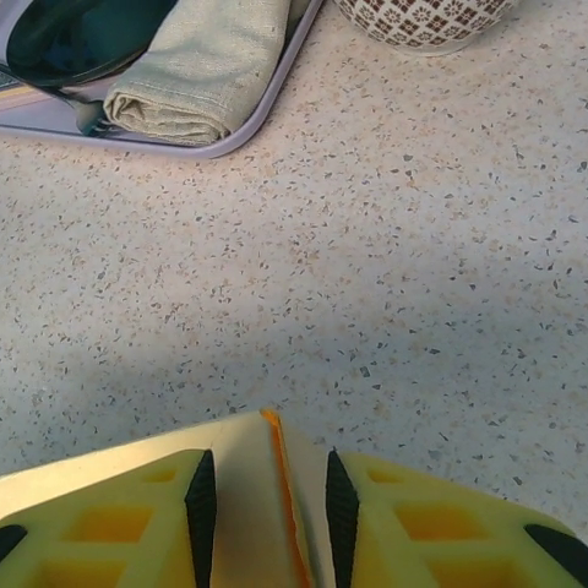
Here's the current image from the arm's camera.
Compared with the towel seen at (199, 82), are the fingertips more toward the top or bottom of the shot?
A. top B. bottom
B
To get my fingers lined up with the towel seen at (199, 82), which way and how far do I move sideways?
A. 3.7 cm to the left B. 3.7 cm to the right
A
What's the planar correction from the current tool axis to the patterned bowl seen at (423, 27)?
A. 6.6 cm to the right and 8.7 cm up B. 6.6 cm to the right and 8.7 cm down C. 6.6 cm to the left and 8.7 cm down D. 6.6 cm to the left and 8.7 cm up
A
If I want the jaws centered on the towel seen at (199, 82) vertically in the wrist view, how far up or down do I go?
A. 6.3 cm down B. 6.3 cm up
B
